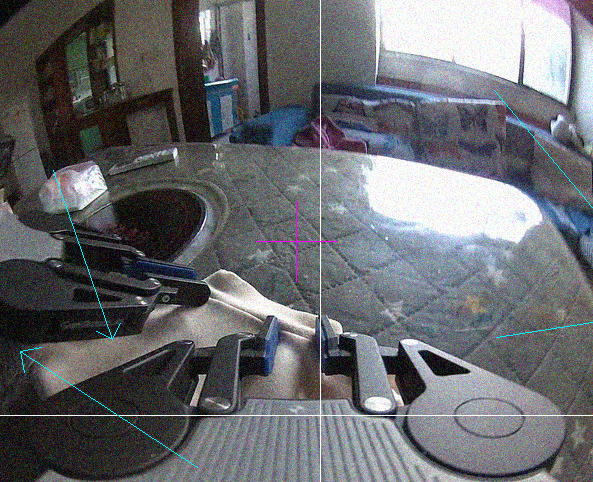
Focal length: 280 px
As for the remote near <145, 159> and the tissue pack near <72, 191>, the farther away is the remote.
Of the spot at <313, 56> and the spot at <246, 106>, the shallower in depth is the spot at <313, 56>.
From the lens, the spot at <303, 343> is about 14.4 cm away.
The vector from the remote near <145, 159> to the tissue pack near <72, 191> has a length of 18.7 cm.
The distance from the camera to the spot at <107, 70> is 214.5 cm.
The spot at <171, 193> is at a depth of 38.7 cm.
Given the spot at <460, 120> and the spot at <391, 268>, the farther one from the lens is the spot at <460, 120>.
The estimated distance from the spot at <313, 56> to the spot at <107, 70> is 259.9 cm.
